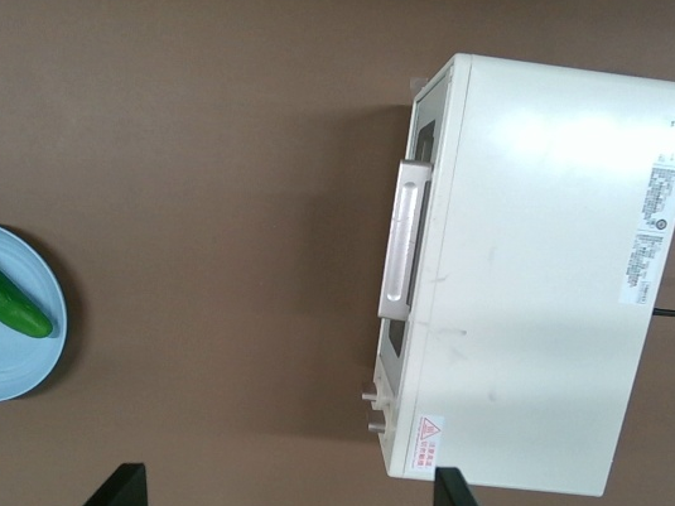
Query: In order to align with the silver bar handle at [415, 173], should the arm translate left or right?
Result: right
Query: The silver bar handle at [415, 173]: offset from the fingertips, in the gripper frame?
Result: right: 78 mm, up: 124 mm, forward: 257 mm
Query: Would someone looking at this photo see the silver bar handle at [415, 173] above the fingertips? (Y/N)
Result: Y
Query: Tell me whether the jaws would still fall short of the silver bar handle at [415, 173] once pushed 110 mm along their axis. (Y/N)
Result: Y
